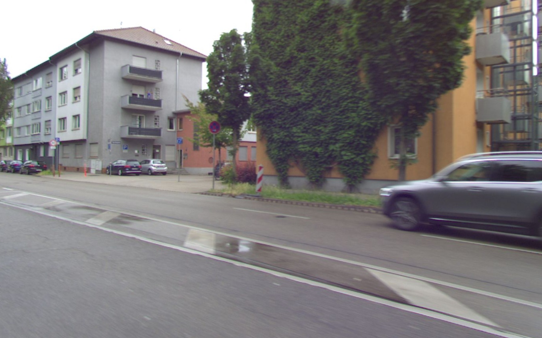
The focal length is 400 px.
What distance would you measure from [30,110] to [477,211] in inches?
2407

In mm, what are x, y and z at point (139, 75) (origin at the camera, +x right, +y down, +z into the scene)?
(-13092, -9055, 39509)

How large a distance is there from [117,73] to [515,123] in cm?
3481

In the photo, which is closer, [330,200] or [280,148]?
[330,200]

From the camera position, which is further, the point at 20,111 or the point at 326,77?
the point at 20,111

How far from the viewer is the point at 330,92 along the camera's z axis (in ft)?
60.4

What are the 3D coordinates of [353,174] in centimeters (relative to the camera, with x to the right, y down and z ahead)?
(366, 22, 1745)

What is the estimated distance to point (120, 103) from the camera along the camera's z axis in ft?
130

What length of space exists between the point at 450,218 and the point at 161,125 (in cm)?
3870

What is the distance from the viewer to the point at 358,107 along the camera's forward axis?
1742 centimetres

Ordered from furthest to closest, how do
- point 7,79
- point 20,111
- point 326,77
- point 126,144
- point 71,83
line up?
point 20,111
point 7,79
point 71,83
point 126,144
point 326,77

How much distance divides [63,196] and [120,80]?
2547 cm

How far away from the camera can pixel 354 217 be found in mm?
11253

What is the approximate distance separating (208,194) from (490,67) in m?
14.9

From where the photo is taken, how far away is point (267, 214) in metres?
11.5

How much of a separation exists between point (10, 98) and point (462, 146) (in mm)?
58667

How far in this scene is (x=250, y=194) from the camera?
17.1 metres

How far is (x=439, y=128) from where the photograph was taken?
50.2 ft

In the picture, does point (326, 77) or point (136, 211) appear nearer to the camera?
point (136, 211)

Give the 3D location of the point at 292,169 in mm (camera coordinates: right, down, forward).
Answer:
(1101, 39, 20063)

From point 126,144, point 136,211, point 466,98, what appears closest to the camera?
point 136,211

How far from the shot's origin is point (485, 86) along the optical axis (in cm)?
1905

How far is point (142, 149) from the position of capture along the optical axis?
136ft
